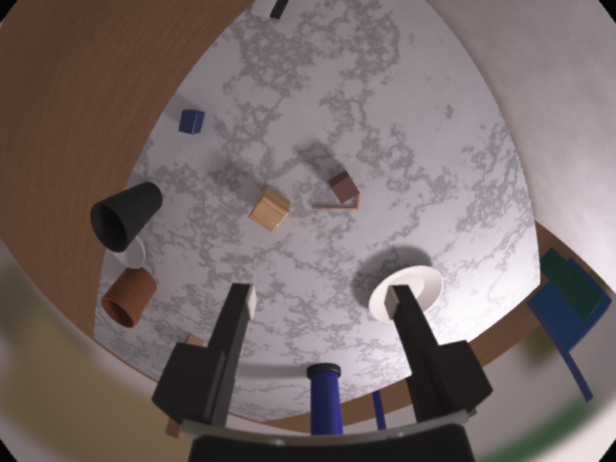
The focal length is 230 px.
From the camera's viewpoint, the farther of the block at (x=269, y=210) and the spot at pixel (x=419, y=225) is the spot at pixel (x=419, y=225).
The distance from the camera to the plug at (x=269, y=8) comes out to 17.1 centimeters.
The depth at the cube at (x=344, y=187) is 26.4 centimeters.
